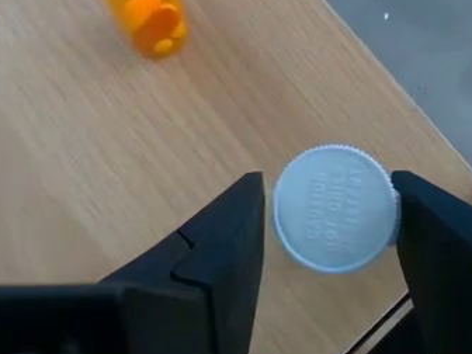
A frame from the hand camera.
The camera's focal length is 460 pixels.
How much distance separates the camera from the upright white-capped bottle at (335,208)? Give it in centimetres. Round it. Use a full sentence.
The camera is separated from the upright white-capped bottle at (335,208) by 9 centimetres.
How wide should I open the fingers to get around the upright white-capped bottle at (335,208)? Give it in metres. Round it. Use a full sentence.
To grasp the upright white-capped bottle at (335,208), the gripper must open about 0.03 metres.
